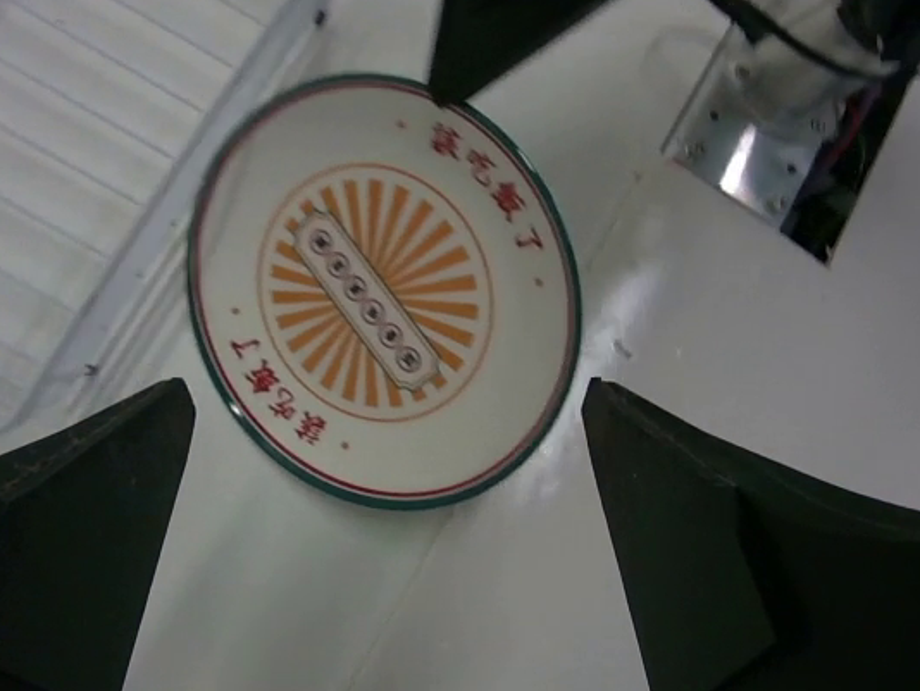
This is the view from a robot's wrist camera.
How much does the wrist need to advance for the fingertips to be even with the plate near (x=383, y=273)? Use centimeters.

approx. 13.1 cm

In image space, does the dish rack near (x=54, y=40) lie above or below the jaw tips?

above

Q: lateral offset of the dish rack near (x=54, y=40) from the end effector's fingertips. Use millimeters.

187 mm left

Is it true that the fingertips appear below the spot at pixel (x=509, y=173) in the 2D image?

yes

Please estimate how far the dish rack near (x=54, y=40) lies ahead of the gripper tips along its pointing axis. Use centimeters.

approx. 26.5 cm

